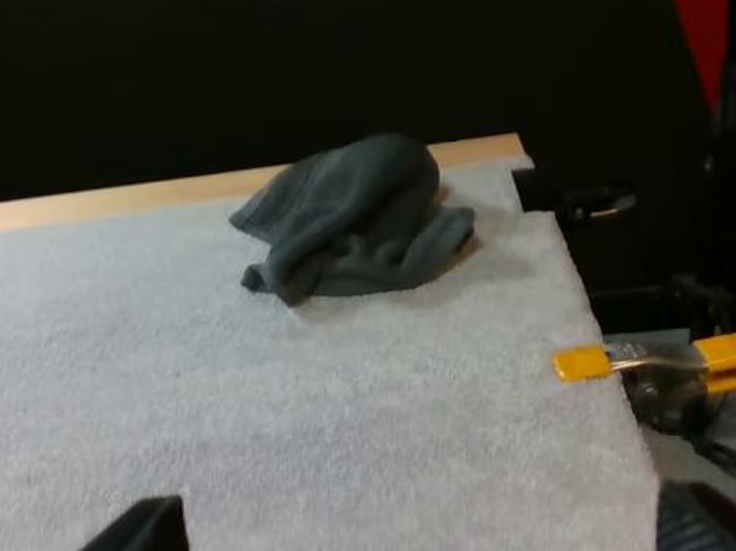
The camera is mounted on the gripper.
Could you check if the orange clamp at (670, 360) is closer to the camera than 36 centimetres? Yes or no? no
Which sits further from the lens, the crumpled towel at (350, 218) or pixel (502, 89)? pixel (502, 89)
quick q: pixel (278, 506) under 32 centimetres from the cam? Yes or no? no
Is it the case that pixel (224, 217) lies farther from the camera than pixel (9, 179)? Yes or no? no
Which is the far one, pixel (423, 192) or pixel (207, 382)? pixel (423, 192)
